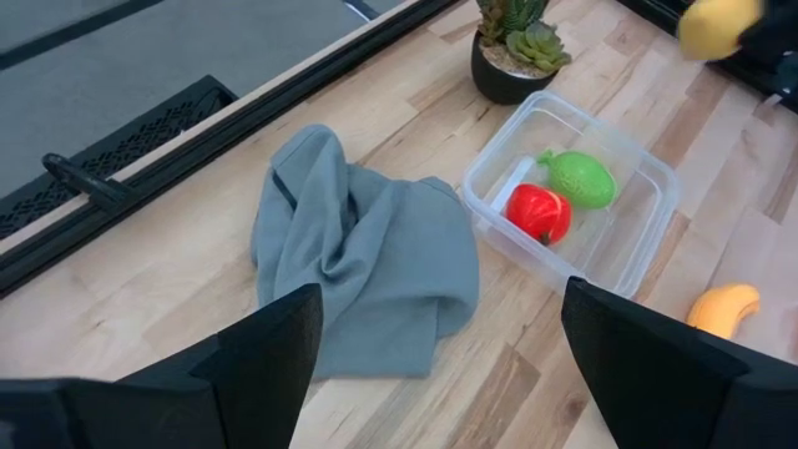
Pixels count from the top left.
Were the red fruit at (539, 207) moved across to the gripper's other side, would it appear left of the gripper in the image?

Yes

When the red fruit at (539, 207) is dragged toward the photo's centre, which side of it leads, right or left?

Left

